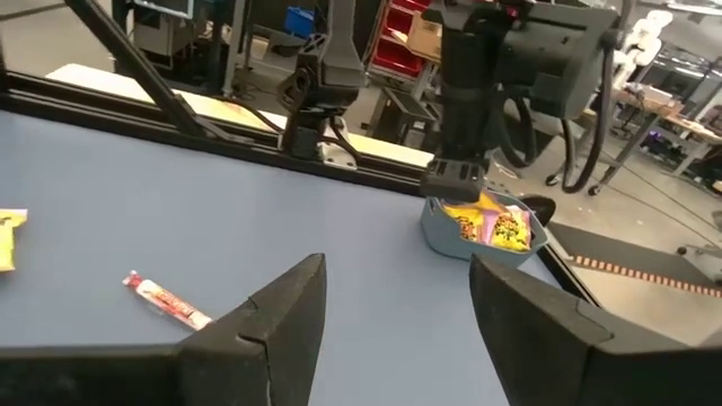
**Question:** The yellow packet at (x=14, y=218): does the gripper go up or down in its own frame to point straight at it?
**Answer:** down

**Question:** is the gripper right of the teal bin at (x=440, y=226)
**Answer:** No.

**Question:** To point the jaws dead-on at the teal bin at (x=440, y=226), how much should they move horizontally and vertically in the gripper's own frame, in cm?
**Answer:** 8.3 right / 12.5 down

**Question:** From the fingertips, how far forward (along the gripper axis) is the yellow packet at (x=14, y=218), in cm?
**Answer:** 16.2

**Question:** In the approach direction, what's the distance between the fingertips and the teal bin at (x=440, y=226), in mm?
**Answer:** 311

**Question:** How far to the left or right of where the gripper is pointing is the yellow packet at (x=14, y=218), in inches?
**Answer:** 11.1 left

